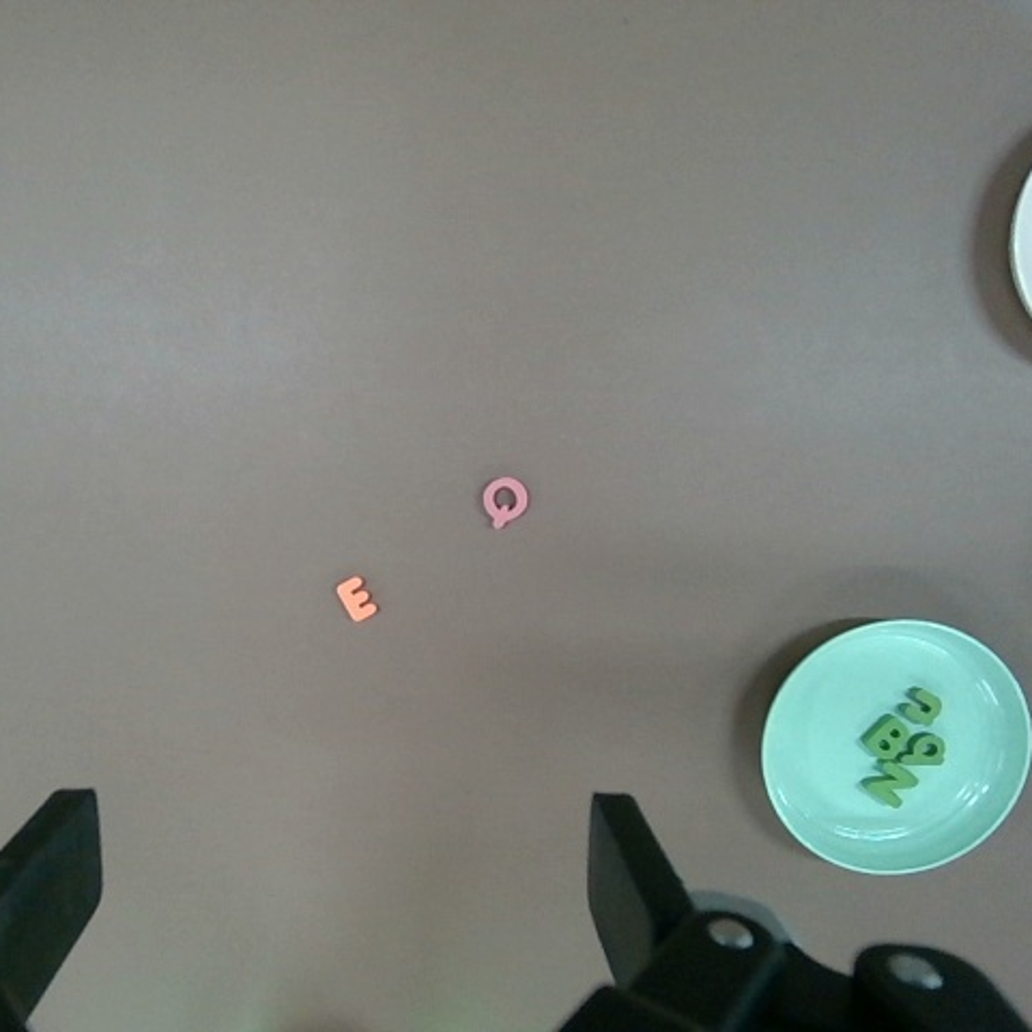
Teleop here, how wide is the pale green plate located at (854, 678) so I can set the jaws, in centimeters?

Approx. 19.6 cm.

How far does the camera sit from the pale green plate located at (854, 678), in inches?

Approx. 25.0 in.

